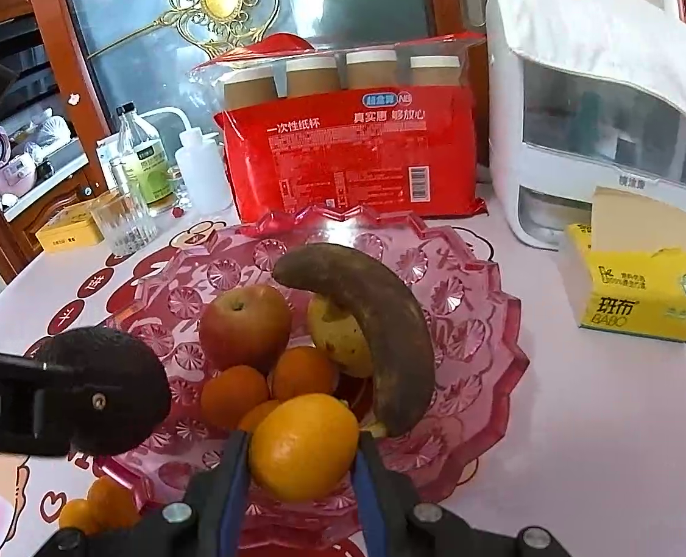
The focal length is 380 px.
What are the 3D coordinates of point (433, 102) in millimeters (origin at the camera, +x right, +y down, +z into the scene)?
(96, -185, 349)

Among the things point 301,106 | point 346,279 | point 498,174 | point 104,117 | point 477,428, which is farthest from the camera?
point 104,117

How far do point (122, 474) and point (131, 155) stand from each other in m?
0.517

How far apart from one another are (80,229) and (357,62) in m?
0.501

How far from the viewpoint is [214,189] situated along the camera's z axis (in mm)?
506

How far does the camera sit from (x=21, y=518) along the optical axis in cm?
16.2

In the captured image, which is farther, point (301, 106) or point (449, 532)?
point (301, 106)

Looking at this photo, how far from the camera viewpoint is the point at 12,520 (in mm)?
160

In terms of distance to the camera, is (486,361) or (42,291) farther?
(42,291)

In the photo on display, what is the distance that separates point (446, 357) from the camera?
0.739ft

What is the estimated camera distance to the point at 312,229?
32.5 cm

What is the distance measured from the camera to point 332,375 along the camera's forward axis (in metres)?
0.220

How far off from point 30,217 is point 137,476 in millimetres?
1498

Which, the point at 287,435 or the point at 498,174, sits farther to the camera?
the point at 498,174

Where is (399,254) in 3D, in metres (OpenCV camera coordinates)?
(0.045, -0.019, 0.294)

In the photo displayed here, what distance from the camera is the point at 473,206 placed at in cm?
42.5

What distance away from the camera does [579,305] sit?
0.272 meters

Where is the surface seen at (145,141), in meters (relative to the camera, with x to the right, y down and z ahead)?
(-0.306, -0.236, 0.515)

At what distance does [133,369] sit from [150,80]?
0.632 meters

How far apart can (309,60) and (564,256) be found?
1.054 ft

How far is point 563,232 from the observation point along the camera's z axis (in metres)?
0.324

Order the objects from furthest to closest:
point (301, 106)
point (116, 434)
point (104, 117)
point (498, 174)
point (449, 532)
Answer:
point (104, 117) > point (498, 174) > point (301, 106) > point (116, 434) > point (449, 532)

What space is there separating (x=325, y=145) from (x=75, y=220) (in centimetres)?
45.8
